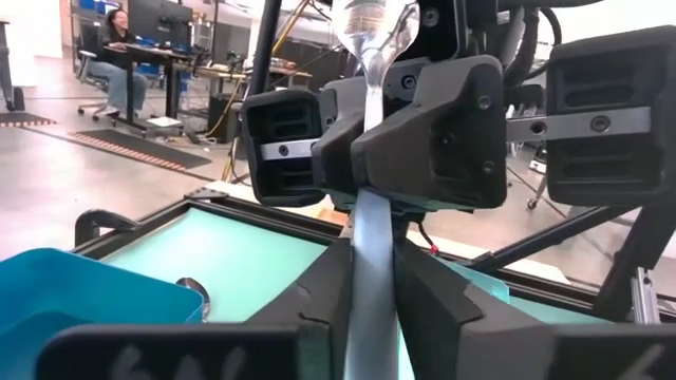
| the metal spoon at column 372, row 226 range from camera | 10.1 cm |
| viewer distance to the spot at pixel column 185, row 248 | 49.6 cm |
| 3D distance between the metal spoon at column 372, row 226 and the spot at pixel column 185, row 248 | 46.6 cm |
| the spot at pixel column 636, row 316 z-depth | 49.4 cm |
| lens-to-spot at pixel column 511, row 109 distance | 14.5 cm |
